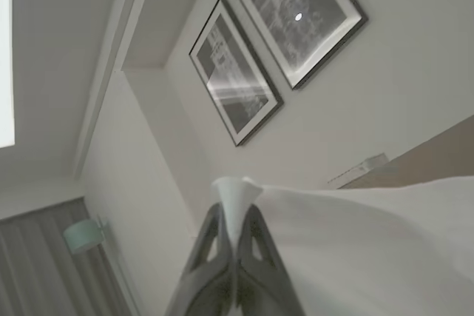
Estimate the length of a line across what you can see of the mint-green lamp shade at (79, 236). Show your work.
True size: about 28.4 cm
Endpoints: (67, 242), (100, 228)
Apparent size = sqrt((100 - 67)^2 + (242 - 228)^2) = 36 px
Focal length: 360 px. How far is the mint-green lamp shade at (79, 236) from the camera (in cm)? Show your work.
Depth = focal length * true size / apparent size = 360 * 28.4 / 36 = 284.0 cm
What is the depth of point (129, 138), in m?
2.328
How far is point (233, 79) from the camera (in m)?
1.752
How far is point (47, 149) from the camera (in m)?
3.004
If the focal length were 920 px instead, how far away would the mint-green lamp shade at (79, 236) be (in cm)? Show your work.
Depth = focal length * true size / apparent size = 920 * 28.4 / 36 = 725.8 cm
